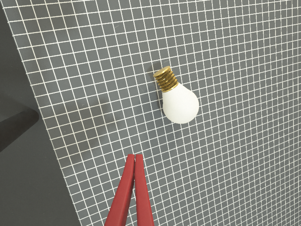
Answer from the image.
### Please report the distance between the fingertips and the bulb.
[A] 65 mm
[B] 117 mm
B

